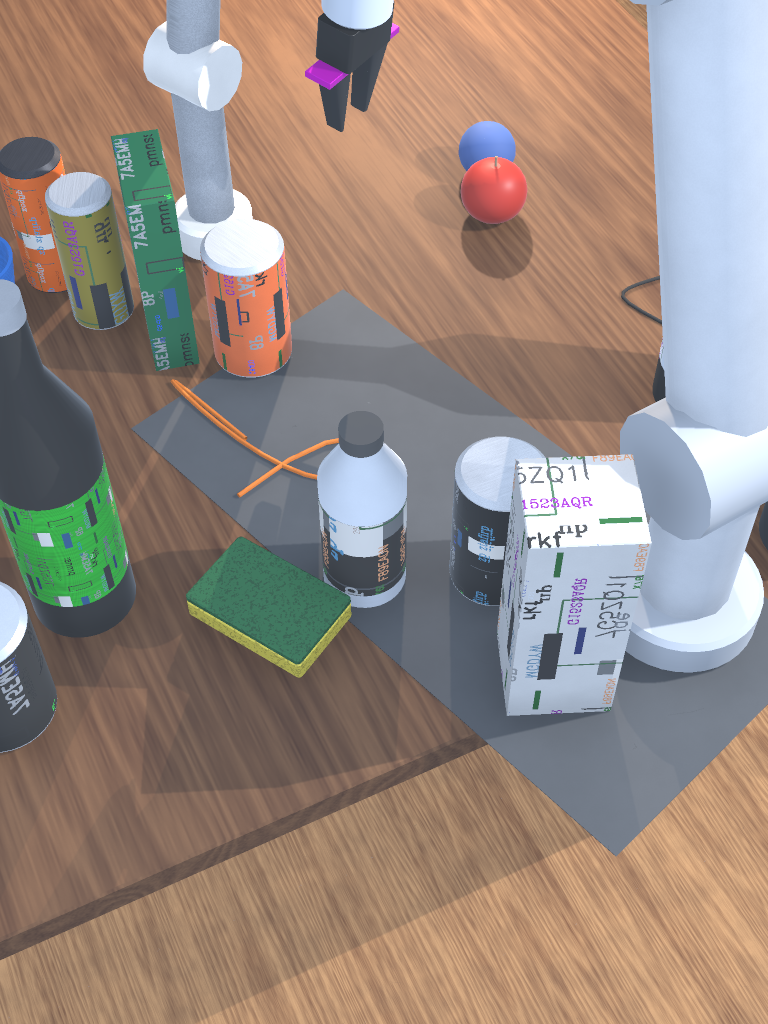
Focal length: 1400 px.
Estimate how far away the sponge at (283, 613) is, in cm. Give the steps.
Real span ≈ 10.5 cm
Endpoints: (209, 569), (330, 641)
Apparent span = √((330 - 209)² + (641 - 569)²) = 141 px
Distance from the camera = focal length · real span / apparent span = 1400 · 10.5 / 141 = 104.3 cm
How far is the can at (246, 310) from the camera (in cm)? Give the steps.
Real span ≈ 13.1 cm
Endpoints: (239, 219), (252, 376)
Apparent span = √((252 - 239)² + (376 - 219)²) = 158 px
Distance from the camera = focal length · real span / apparent span = 1400 · 13.1 / 158 = 116.1 cm
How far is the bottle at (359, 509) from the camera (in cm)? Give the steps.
Real span ≈ 6.0 cm
Endpoints: (319, 509), (406, 509)
Apparent span = 406 - 319 = 87 px
Distance from the camera = focal length · real span / apparent span = 1400 · 6.0 / 87 = 96.6 cm
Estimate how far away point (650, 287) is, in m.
1.242
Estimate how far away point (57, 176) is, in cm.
115.2
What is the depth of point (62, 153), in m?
1.361
